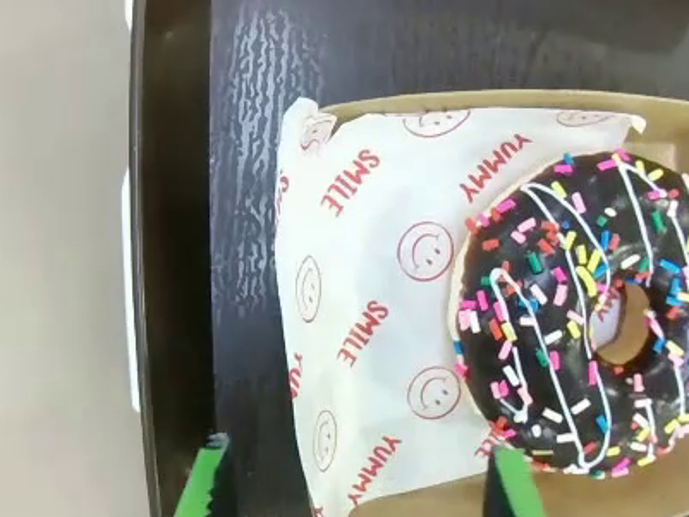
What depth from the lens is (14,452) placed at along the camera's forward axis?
40.7cm

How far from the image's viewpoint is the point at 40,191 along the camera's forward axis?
1.280 feet

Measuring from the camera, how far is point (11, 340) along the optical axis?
0.399m

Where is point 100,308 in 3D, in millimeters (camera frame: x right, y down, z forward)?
(-166, 32, 402)

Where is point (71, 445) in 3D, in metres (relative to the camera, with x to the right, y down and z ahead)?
(-0.199, 0.134, 0.410)

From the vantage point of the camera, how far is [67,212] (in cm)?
39.3

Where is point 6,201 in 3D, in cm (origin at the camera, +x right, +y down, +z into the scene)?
(-23.3, -4.3, 38.8)

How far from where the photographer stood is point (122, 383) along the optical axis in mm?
409

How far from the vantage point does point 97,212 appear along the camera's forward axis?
0.395 metres

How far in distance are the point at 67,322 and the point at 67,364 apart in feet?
0.102

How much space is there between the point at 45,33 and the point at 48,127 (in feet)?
0.222

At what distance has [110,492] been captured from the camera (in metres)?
0.416

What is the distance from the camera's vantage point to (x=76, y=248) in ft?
1.299

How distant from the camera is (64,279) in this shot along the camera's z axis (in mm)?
397
